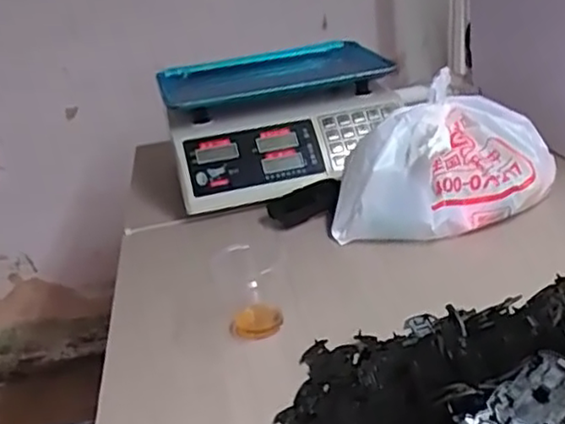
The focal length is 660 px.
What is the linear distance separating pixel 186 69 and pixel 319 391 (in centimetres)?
75.1

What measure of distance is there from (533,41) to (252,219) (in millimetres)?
648

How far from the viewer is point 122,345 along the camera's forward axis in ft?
2.19

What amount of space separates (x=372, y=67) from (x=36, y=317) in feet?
4.36

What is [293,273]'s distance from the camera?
2.560 ft

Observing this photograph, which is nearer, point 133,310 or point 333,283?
point 133,310

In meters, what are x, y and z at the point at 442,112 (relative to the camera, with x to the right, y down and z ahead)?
(0.192, -0.119, 0.785)

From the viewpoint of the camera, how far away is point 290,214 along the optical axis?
0.81m

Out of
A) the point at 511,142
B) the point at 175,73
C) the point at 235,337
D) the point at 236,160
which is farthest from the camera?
the point at 175,73

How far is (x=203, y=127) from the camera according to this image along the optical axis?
0.93 metres

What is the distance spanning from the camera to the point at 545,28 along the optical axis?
3.787 feet

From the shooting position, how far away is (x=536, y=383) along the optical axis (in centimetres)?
36.2

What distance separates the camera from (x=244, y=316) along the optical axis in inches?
24.93

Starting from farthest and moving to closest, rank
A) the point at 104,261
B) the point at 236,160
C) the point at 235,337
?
the point at 104,261 > the point at 236,160 > the point at 235,337

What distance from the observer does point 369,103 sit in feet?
3.02

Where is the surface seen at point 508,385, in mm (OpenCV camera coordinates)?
(124, 95, 358)

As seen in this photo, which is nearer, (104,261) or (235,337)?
(235,337)

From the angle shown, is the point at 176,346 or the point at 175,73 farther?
the point at 175,73

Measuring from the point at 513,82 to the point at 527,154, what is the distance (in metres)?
0.49

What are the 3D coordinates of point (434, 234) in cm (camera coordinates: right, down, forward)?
(16.7, 2.5, 72.1)

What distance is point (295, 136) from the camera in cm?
89.3

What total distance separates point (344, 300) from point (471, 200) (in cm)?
18.4

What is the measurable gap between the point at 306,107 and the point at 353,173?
183 millimetres
